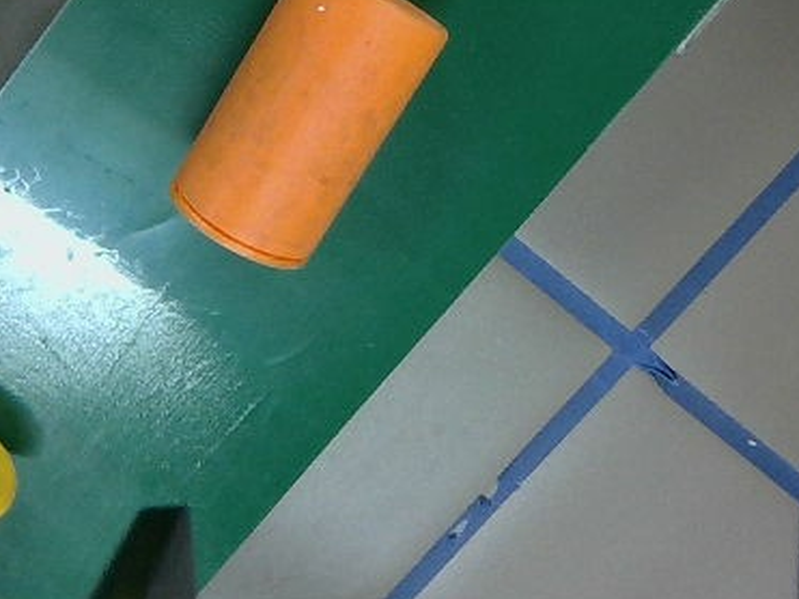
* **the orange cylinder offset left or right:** 3.5 cm left
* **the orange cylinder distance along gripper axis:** 12.0 cm
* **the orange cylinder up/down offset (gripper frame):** 7.0 cm up
